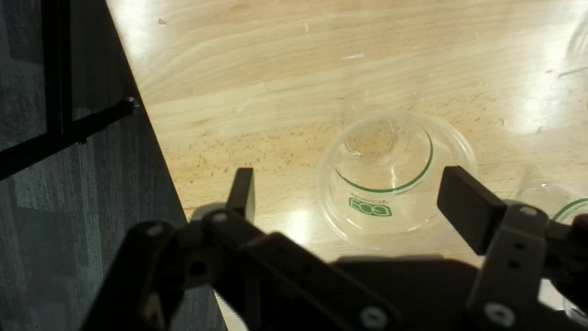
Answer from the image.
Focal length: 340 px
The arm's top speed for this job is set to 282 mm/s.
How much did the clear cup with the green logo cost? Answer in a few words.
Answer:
Can't tell from the photo.
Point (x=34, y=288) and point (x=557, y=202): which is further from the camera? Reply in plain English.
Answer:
Point (x=34, y=288) is more distant.
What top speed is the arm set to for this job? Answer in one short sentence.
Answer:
The arm's top speed is set to 282 mm/s.
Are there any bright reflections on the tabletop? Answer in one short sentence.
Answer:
Yes, light is reflecting off the tabletop in bright patches.
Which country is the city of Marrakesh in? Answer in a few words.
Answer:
Morocco
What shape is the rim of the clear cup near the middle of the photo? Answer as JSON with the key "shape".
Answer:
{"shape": "round"}
